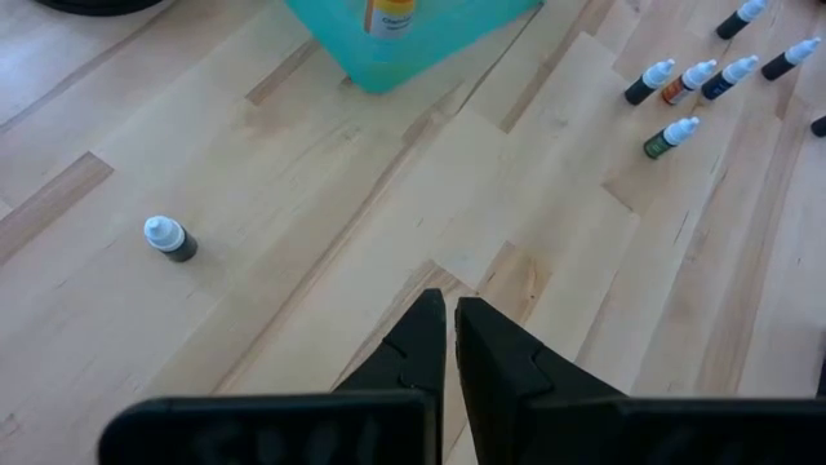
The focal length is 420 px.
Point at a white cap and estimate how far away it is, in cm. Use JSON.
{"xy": [164, 234], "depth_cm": 22.7}
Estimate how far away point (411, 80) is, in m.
0.34
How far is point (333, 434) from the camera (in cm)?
3.6
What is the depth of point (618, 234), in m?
0.34
